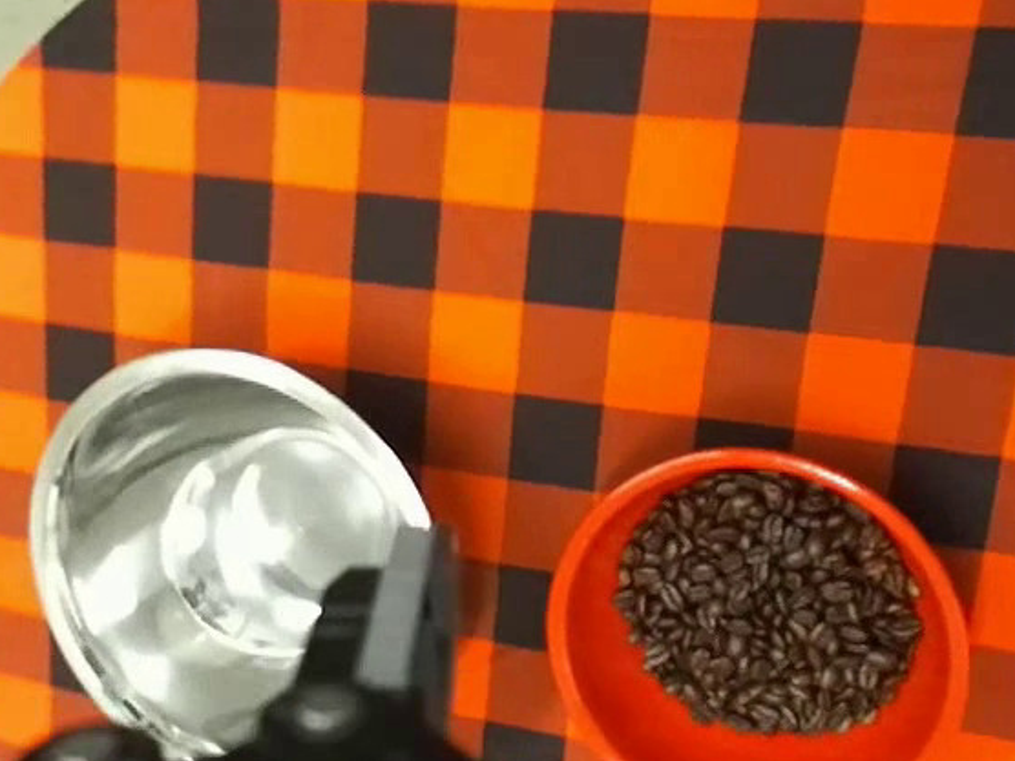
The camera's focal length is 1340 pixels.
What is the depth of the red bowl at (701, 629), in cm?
52.7
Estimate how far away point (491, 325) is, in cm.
59.7
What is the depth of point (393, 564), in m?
0.15
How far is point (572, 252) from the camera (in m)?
0.57
